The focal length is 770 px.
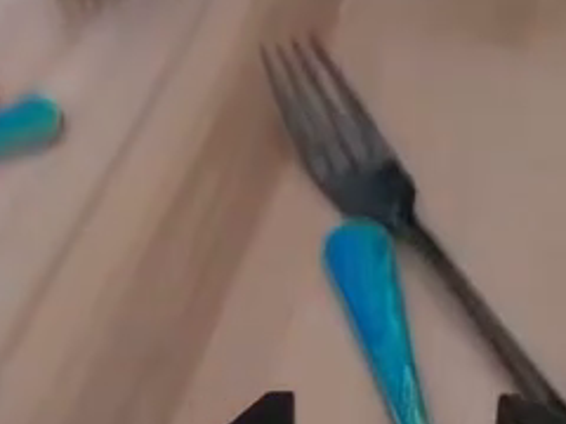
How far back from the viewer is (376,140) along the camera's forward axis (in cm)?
24.1

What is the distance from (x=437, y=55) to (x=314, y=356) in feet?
0.41

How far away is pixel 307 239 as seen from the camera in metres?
0.22

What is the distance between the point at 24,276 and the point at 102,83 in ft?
0.26

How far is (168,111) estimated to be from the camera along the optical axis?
25.7 cm

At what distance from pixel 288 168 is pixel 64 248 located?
0.230ft

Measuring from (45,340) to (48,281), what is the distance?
0.02m

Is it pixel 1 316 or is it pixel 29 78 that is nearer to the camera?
pixel 1 316

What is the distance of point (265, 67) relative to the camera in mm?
268

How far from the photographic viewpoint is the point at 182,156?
24.4 centimetres

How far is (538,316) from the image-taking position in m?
0.20

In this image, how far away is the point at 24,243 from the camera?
0.23 m

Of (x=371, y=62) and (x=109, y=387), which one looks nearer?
(x=109, y=387)

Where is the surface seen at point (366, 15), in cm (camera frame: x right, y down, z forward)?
(3.1, -7.0, 28.3)

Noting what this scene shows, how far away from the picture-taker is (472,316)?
201 mm

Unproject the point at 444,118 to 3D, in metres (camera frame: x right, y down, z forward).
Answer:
(0.053, -0.030, 0.249)

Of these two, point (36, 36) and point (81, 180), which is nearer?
point (81, 180)
